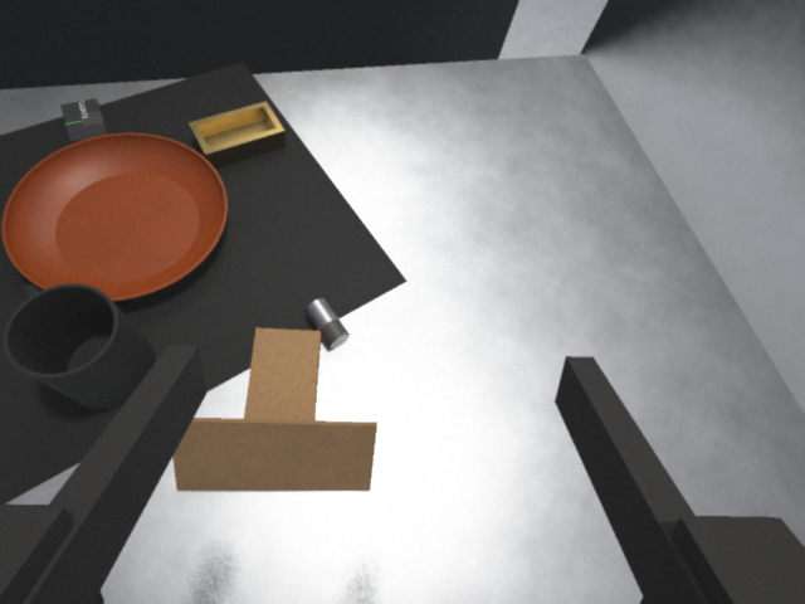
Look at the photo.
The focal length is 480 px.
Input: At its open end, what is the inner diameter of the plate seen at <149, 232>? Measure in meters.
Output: 0.22 m
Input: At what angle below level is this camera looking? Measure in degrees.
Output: 63 degrees
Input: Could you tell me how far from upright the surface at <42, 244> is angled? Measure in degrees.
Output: 62 degrees
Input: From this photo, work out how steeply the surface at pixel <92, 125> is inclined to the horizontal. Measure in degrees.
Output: 0 degrees
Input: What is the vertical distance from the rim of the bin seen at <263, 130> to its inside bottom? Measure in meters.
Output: 0.02 m
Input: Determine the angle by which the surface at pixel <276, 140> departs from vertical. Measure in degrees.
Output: 1 degree
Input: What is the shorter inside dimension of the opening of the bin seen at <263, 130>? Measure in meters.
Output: 0.04 m
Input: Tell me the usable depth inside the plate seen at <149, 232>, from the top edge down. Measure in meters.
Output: 0.03 m
